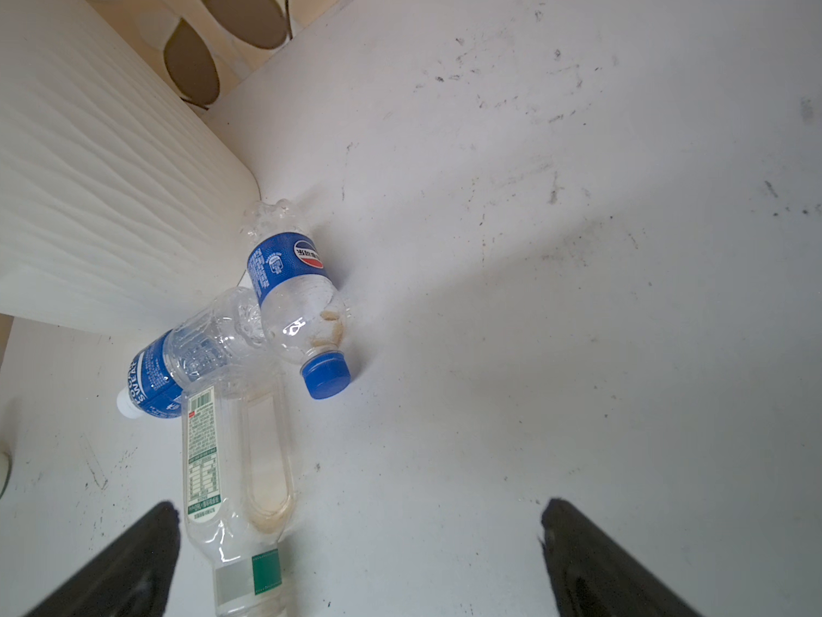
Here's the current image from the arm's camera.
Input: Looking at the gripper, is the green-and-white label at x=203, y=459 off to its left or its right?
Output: Left.
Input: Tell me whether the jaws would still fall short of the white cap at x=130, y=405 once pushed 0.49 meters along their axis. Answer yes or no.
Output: No.
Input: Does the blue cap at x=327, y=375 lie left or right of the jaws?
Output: Left.
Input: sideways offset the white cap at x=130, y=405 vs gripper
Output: 0.209 meters to the left.
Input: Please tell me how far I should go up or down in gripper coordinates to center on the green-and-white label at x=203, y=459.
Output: 0.098 meters down.
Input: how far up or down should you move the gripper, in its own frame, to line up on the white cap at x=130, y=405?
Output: 0.127 meters down.
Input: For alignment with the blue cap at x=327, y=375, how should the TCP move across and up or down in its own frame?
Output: 0.022 meters to the left / 0.053 meters down.
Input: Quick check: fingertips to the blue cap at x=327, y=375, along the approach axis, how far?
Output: 0.137 meters.
